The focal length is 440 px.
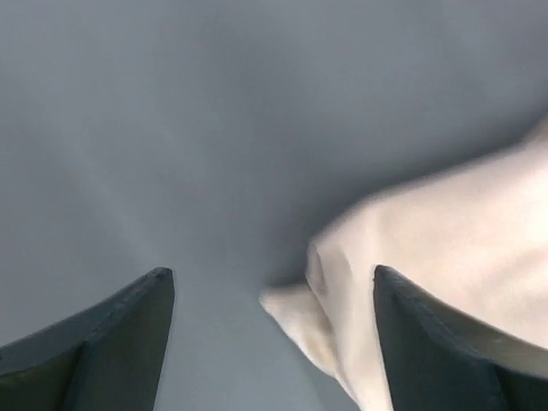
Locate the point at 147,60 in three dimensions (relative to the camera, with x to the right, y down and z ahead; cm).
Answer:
(-5.7, -6.5, 19.7)

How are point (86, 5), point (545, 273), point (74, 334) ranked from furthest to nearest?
point (86, 5)
point (545, 273)
point (74, 334)

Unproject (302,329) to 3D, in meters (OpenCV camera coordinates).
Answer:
(0.013, 0.055, 0.195)

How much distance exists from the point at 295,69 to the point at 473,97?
8.1 cm

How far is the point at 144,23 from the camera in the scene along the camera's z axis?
0.196 meters

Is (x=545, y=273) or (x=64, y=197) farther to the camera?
(x=64, y=197)

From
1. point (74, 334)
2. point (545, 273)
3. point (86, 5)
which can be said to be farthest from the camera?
point (86, 5)

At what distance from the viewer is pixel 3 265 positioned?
0.660 ft

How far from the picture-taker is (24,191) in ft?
0.654

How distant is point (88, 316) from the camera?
98 millimetres

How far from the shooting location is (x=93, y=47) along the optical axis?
0.644ft

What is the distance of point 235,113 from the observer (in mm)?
199

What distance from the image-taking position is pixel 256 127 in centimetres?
20.0

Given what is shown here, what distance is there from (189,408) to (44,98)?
0.159m

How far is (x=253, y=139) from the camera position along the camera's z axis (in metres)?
0.200

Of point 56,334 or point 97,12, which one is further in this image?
point 97,12

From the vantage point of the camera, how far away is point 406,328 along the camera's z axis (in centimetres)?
11.1

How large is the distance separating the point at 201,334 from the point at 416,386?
0.407 feet

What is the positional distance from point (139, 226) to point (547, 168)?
17.2 centimetres

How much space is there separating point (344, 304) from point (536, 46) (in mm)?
145

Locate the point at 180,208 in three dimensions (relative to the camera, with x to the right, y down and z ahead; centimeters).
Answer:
(-4.2, 0.2, 20.1)

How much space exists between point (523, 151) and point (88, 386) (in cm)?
17.3
